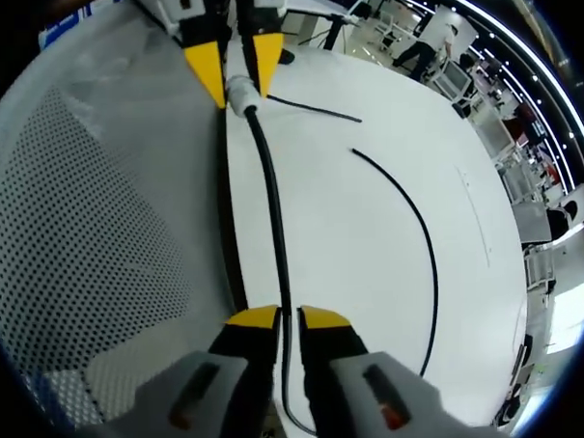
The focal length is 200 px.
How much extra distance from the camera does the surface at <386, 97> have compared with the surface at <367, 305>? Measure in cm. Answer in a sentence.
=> The surface at <386, 97> is farther by 20.4 cm.
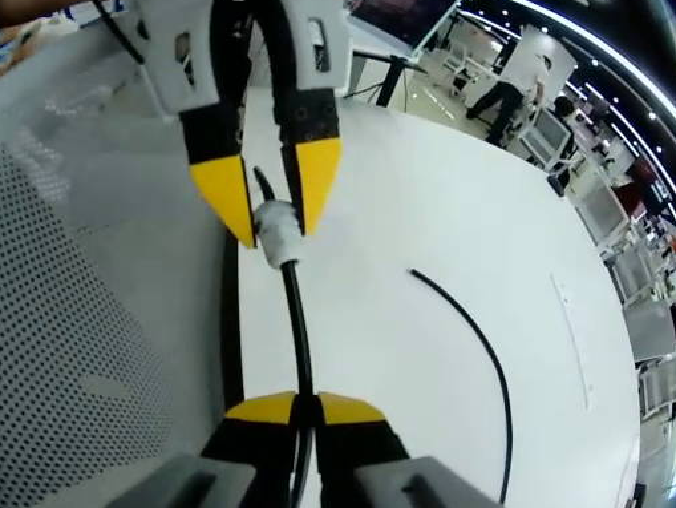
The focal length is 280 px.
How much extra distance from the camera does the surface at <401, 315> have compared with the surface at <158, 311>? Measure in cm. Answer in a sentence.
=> The surface at <401, 315> is farther by 8.0 cm.
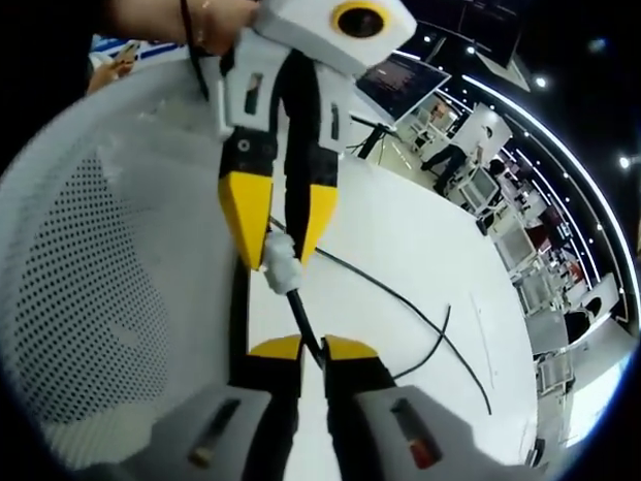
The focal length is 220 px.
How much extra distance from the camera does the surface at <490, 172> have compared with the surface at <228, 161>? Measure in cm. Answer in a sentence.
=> The surface at <490, 172> is farther by 197.9 cm.
